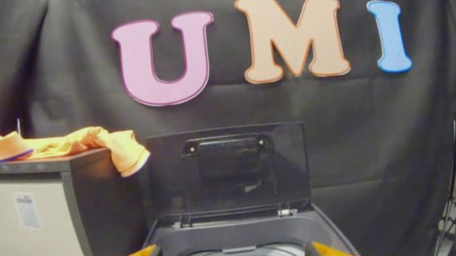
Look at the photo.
Before I go further, how long is the dark lid near (223, 170)? No need to be exact. Answer in a sentence.
=> The object referred to as the dark lid near (223, 170) is roughly 0.35 meters long.
How far off is the dark lid near (223, 170) from whoever took this picture? No need to be exact. Answer in a sentence.
=> From where the picture was taken, the dark lid near (223, 170) is about 0.60 meters away.
